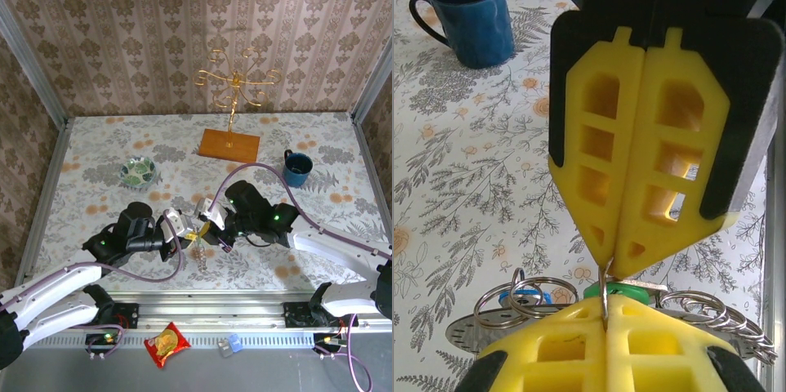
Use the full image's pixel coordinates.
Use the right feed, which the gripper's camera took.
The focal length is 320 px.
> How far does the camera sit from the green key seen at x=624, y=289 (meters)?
0.10
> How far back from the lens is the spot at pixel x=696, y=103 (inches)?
3
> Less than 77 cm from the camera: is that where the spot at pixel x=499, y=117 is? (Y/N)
Y
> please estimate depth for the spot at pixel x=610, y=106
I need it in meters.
0.08
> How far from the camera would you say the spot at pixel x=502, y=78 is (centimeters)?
42
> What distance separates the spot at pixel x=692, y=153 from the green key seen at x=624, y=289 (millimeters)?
51
